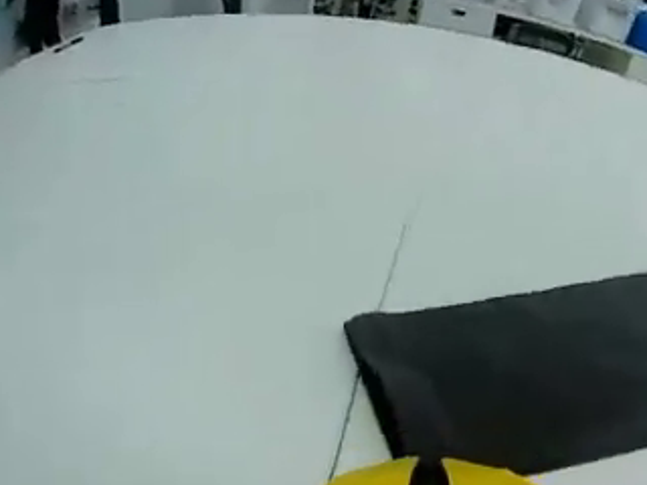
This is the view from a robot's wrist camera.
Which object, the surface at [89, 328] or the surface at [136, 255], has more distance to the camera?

the surface at [136, 255]

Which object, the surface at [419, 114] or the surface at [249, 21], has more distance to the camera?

the surface at [249, 21]

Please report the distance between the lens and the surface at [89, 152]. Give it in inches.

14.1 inches

